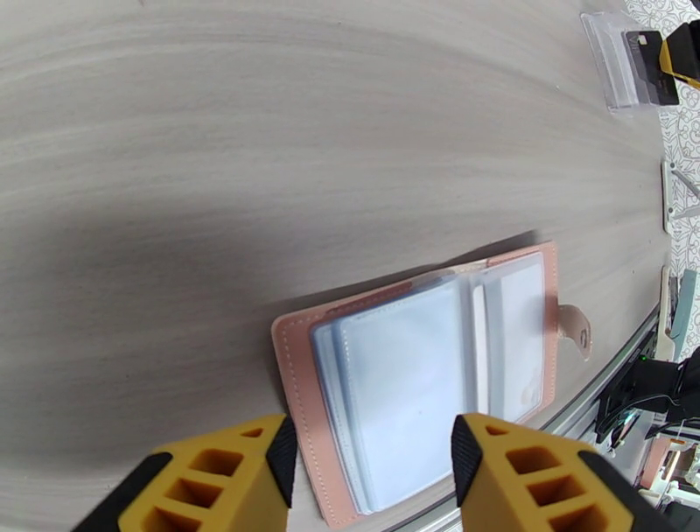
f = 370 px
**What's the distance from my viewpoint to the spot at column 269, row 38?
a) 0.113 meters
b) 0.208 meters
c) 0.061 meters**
a

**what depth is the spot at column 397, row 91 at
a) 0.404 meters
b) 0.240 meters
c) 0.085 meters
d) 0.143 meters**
d

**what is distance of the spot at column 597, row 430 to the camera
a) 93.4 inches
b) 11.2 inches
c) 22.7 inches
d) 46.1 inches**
b

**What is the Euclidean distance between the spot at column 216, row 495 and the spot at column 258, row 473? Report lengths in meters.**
0.011 meters.

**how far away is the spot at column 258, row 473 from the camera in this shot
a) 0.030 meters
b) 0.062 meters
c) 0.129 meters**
b

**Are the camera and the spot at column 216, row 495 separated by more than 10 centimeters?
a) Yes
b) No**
b

